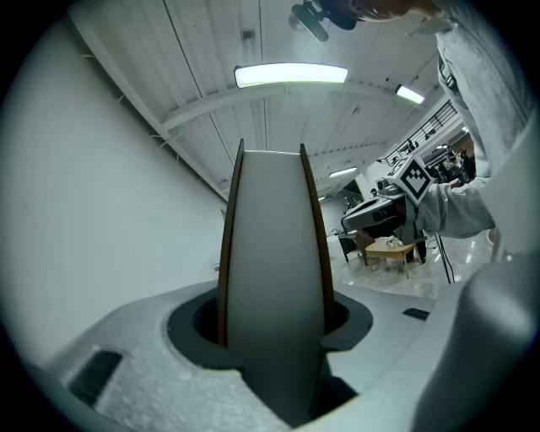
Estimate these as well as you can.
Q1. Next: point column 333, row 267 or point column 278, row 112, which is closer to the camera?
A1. Point column 278, row 112 sits closer.

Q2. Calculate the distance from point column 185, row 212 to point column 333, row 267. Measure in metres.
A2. 3.36 meters

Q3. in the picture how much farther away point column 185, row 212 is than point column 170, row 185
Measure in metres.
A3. About 0.20 meters.

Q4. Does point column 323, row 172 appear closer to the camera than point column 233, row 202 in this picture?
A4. Nope

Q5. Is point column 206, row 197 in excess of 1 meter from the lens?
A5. Yep

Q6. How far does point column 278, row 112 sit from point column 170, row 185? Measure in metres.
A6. Somewhere around 1.74 meters.

